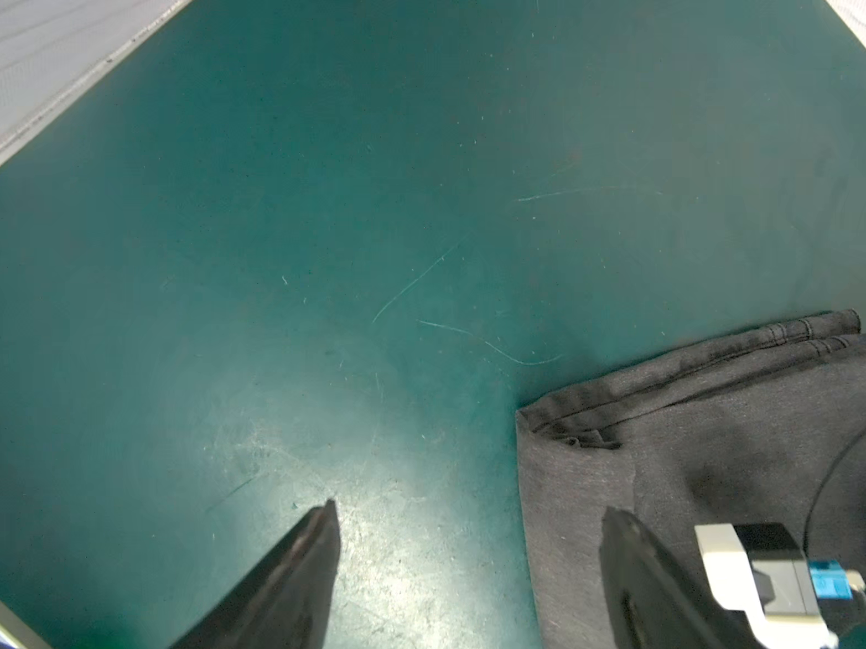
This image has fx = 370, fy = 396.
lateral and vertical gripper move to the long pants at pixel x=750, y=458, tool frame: right by 211mm; down by 126mm
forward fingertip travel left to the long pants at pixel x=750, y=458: 148mm
